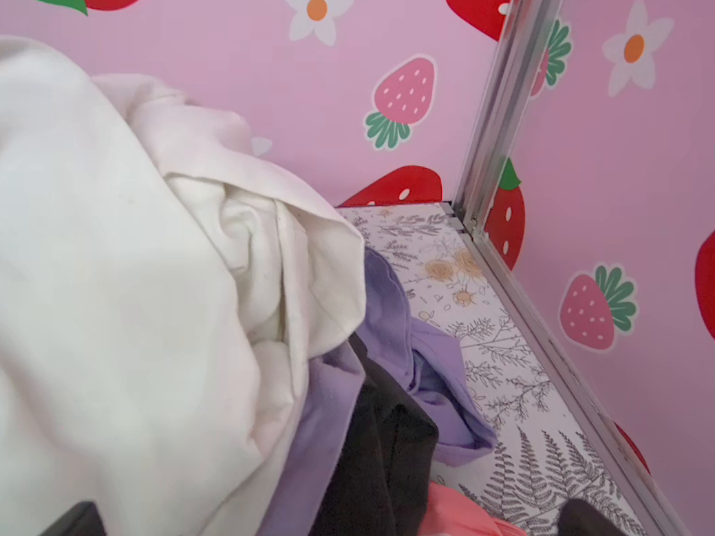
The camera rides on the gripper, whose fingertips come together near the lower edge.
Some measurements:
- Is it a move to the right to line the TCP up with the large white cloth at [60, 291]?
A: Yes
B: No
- B
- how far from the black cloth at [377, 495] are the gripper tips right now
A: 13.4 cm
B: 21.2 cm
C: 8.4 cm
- A
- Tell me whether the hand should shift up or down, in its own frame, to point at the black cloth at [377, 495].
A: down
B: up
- A
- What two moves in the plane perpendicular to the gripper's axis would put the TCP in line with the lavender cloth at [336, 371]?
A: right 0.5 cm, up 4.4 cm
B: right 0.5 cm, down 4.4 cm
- B
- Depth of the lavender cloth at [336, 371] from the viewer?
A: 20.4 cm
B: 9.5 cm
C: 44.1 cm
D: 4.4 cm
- A
